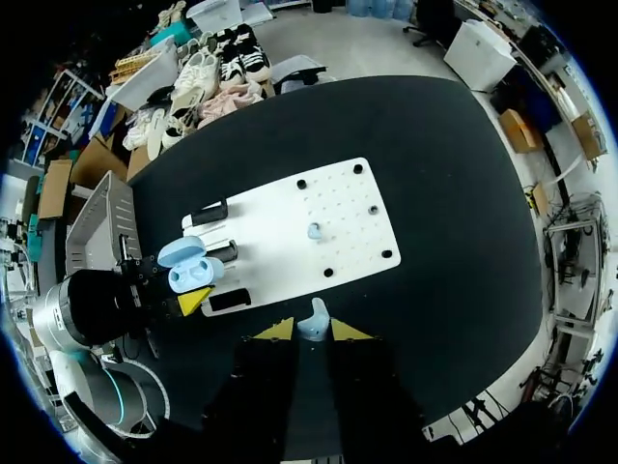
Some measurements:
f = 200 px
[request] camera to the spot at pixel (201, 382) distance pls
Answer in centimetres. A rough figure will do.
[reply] 26 centimetres
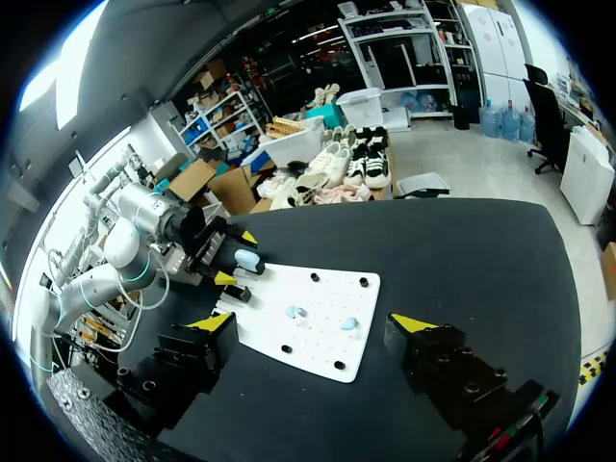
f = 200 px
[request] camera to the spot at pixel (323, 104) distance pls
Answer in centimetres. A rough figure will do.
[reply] 129 centimetres
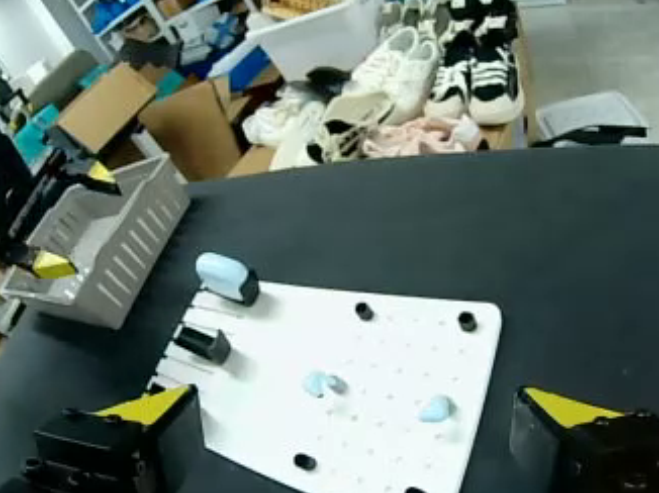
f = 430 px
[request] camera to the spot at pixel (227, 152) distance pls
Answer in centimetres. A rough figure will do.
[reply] 166 centimetres
